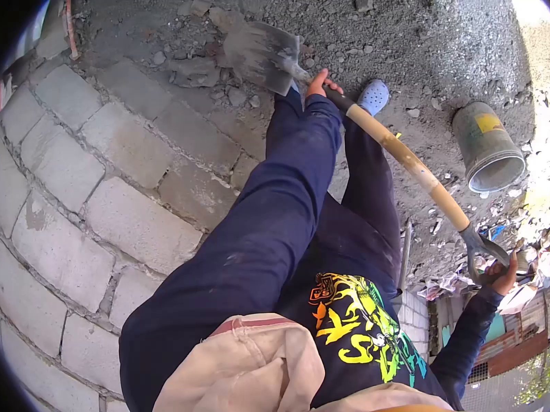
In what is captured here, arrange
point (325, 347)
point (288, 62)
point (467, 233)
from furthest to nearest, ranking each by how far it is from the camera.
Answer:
point (288, 62), point (467, 233), point (325, 347)

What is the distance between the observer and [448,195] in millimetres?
318

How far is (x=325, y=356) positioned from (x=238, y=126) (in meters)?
1.05

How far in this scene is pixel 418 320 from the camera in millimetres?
2121

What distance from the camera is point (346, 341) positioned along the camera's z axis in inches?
6.08

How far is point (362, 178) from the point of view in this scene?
572mm

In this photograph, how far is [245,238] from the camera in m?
0.20

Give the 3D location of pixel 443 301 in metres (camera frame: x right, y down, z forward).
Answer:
(2.878, 1.660, 2.506)

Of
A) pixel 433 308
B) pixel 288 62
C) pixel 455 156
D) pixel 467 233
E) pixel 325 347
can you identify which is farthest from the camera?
pixel 433 308

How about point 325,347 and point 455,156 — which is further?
point 455,156

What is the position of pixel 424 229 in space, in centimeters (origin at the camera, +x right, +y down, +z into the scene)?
(119.7, 18.6, 139.0)

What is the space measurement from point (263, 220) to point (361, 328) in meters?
0.15

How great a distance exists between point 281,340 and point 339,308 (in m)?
0.09

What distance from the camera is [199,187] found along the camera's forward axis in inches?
29.52

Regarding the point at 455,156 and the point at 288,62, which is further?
the point at 455,156

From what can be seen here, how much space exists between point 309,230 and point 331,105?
0.29 meters

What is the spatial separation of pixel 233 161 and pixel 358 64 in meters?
0.69

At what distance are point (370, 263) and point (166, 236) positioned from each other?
23.17 inches

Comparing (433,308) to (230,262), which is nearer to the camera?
(230,262)

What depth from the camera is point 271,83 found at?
58.8 cm

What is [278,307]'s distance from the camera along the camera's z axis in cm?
20.8

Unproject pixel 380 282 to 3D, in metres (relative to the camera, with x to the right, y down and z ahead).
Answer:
(0.236, 0.174, 0.416)

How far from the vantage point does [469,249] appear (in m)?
0.30
